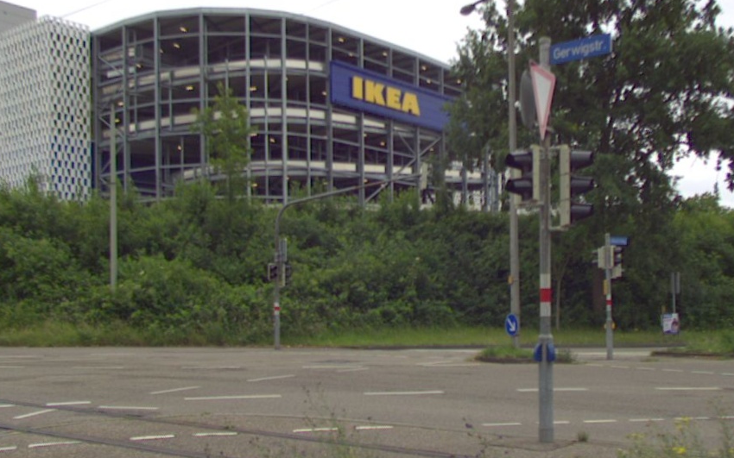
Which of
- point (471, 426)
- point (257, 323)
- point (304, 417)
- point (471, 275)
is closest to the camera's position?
point (471, 426)

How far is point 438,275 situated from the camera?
4166cm

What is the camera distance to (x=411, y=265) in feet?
135

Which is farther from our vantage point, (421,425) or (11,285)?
(11,285)

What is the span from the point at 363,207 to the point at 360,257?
5546 millimetres

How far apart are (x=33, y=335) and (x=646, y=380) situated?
80.5 ft

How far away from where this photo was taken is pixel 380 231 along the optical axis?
48.5 meters

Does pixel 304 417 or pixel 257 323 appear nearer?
pixel 304 417

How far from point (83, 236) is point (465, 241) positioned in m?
18.4

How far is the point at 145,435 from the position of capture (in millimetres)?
9893

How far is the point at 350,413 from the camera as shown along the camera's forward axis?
11.9m

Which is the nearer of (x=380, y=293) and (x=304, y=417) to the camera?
(x=304, y=417)

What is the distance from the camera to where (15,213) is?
42.5 metres

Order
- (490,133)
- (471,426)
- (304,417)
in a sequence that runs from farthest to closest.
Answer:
(490,133) → (304,417) → (471,426)

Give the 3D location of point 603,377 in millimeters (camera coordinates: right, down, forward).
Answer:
(5256, 3222, 19039)

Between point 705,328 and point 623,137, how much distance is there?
11304 millimetres

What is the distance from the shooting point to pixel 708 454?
8.64 meters

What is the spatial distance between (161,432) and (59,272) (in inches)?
1164

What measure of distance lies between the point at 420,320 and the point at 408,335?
1.64 metres

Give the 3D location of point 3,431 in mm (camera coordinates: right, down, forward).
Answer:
(-4545, 2467, 10602)

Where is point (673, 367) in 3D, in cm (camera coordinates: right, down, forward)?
(784, 346, 2192)

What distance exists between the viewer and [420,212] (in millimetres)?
49918

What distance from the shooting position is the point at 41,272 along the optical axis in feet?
123
